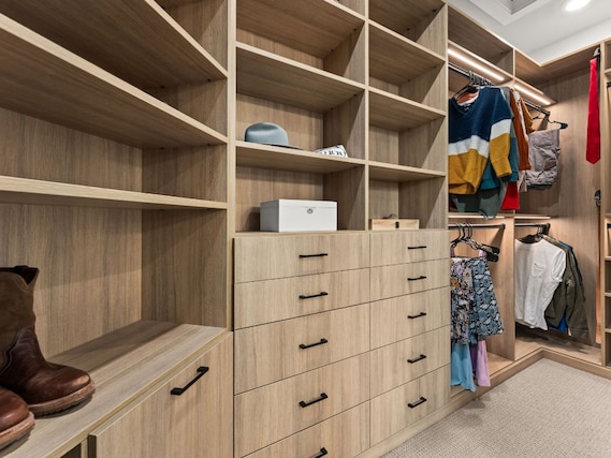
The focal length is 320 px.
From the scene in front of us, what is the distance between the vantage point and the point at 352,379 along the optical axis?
57.6 inches

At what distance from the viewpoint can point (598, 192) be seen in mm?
2464

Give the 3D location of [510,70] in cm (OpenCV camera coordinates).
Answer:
(151, -117, 235)

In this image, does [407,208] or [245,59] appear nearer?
[245,59]

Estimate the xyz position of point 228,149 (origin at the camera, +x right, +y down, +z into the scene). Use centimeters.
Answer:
(-28, -29, 116)

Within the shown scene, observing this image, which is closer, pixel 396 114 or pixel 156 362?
pixel 156 362

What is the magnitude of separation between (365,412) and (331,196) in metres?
1.09

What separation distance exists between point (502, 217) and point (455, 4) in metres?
1.64

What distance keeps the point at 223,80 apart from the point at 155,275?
29.9 inches

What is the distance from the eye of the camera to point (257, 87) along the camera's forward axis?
153cm

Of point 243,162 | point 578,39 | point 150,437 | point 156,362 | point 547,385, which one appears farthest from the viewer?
point 578,39

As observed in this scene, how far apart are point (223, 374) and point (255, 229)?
2.48 ft

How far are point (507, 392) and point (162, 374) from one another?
7.56 feet

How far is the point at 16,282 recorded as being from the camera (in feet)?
2.31

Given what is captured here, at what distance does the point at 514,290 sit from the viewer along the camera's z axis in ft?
8.10

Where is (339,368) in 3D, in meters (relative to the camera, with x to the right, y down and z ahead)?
(0.15, 0.62, 1.42)

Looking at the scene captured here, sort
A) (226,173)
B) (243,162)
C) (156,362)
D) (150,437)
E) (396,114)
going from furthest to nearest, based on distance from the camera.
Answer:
(396,114), (243,162), (226,173), (156,362), (150,437)

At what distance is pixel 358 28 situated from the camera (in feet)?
5.23

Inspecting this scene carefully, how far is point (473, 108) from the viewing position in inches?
79.3

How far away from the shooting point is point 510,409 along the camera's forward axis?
195 cm

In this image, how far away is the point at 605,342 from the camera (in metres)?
2.32

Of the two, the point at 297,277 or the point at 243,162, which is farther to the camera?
the point at 243,162

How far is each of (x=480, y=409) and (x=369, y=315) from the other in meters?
1.11
